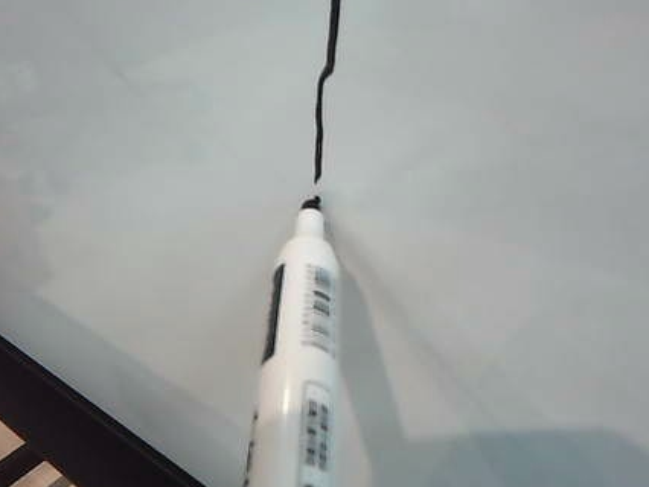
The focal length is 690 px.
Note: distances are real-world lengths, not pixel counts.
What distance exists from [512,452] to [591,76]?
98 mm

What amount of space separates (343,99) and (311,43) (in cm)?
1.4

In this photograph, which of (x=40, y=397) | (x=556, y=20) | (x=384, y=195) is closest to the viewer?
(x=556, y=20)

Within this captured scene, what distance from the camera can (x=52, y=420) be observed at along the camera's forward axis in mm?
397

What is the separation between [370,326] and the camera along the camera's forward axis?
18.9 cm

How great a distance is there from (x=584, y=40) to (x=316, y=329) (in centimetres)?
6.9

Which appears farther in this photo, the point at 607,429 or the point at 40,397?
the point at 40,397

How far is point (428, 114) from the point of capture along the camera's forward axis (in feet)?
0.476

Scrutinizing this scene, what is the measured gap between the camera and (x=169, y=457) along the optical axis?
35.2 cm

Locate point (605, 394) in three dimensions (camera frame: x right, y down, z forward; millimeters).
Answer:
(60, 32, 146)

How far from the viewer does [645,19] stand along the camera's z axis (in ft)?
0.359

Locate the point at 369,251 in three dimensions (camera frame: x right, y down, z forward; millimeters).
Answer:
(11, 2, 176)

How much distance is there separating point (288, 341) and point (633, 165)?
0.069 m

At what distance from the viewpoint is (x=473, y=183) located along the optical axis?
14.5 centimetres

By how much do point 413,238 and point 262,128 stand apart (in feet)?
0.170

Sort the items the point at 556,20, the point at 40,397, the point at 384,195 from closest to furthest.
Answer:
1. the point at 556,20
2. the point at 384,195
3. the point at 40,397

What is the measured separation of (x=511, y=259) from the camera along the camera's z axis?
0.482 feet

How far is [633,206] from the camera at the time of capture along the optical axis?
0.124m

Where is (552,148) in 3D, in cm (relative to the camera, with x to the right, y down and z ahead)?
(4.2, -1.8, 12.9)

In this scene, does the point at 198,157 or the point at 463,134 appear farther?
the point at 198,157

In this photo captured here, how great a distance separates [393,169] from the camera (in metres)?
0.158

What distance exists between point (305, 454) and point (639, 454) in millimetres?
82
